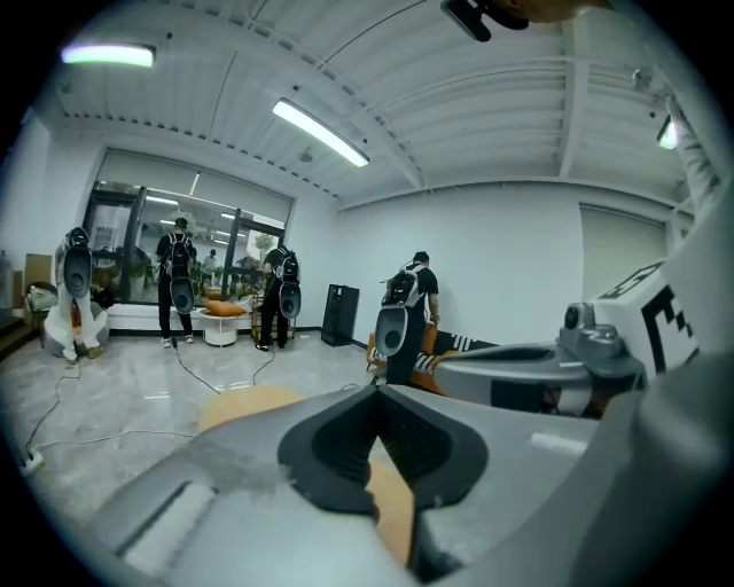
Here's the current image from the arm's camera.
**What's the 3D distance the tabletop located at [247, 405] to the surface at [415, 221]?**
The surface at [415, 221] lies at a distance from the tabletop located at [247, 405] of about 2.71 meters.

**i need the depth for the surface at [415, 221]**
Along the camera's viewing axis, the surface at [415, 221] is 2.40 meters out.

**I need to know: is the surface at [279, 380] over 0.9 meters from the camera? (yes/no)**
Yes.

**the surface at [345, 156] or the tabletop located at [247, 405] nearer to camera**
Looking at the surface at [345, 156] and the tabletop located at [247, 405], the camera sits closer to the tabletop located at [247, 405].

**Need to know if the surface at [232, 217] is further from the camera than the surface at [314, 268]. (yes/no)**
No.

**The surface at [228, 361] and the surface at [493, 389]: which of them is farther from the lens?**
From the camera's viewpoint, the farther of the surface at [228, 361] and the surface at [493, 389] is the surface at [228, 361].

